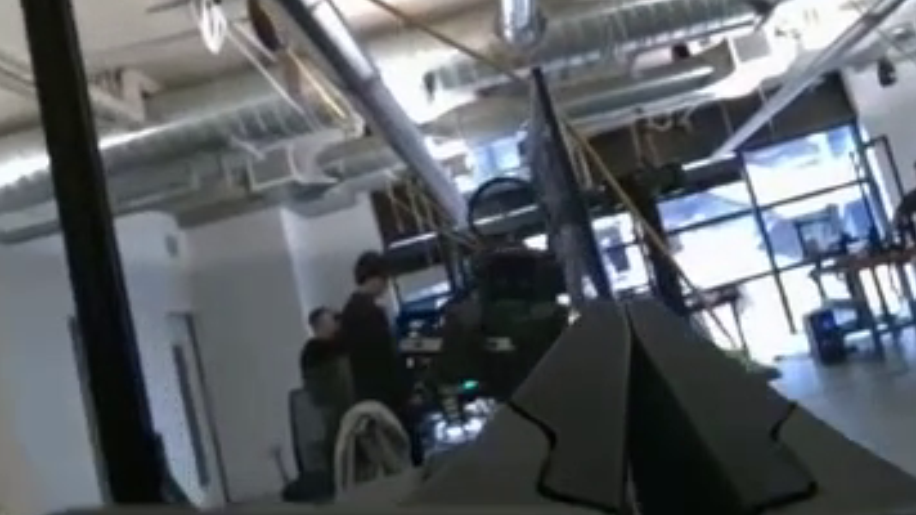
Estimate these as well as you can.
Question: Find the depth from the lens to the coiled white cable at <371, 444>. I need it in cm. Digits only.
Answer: 225.6

